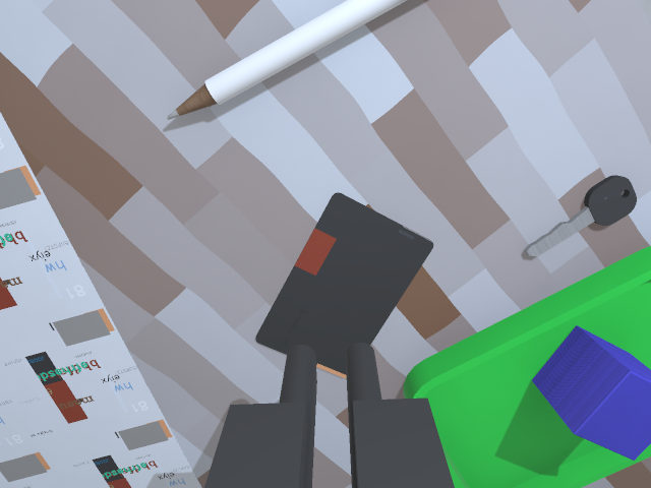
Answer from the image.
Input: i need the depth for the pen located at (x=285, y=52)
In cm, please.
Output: 15.0cm
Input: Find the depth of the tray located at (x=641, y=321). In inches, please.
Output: 8.0in
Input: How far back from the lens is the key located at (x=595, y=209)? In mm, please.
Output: 181mm
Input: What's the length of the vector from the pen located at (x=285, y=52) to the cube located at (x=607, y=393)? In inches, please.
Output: 7.7in
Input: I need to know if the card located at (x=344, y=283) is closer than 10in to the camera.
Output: yes
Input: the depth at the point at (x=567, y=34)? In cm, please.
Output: 15.9cm
